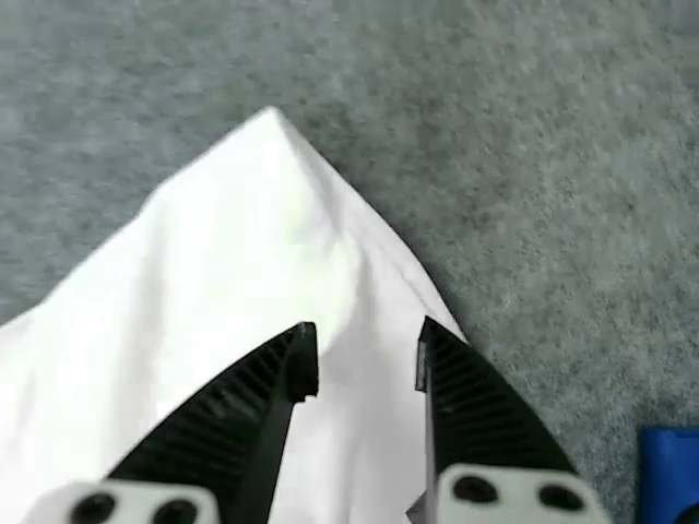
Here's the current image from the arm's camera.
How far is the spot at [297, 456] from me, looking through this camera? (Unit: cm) 19.1 cm.
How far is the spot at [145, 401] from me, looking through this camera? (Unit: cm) 18.5 cm.
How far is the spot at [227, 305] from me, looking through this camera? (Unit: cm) 19.3 cm.
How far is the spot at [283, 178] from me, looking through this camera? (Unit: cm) 19.7 cm.
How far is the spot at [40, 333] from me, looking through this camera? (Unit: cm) 18.2 cm.
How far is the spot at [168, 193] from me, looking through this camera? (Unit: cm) 19.1 cm.
